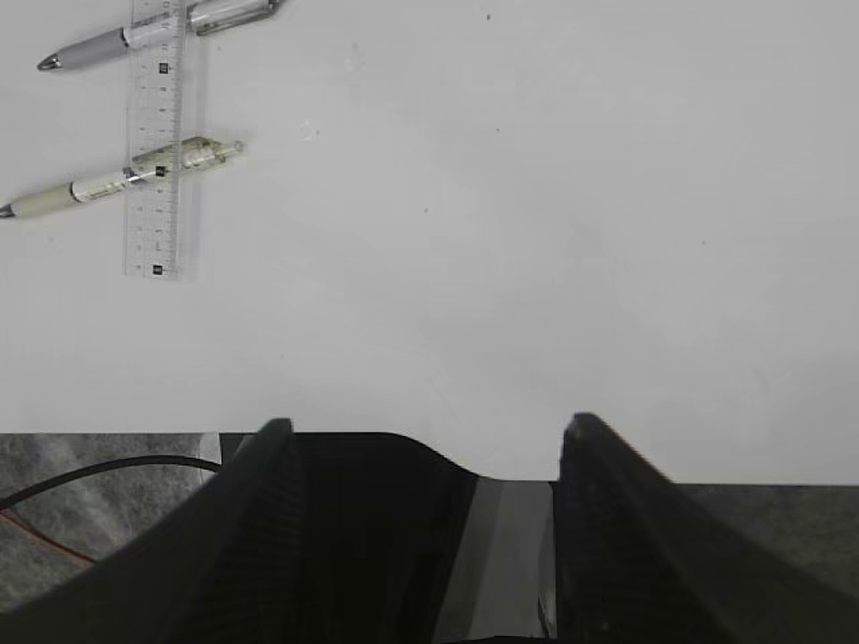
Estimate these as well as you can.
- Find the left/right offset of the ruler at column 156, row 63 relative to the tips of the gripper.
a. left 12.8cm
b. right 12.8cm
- a.
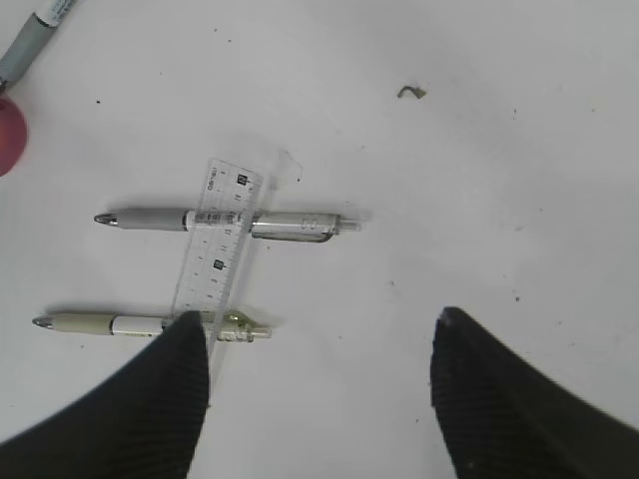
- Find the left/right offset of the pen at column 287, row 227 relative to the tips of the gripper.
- Left 1.3cm
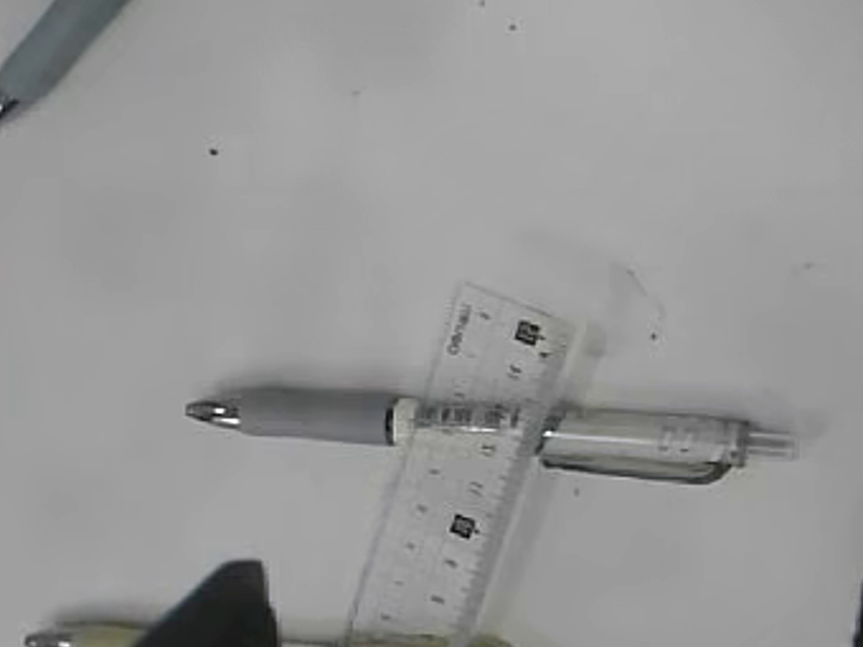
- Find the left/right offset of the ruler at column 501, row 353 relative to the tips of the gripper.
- Left 1.1cm
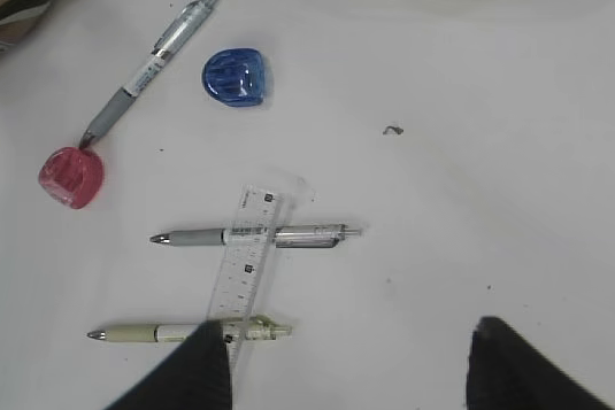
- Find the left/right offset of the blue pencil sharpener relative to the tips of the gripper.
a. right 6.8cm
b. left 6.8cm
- b.
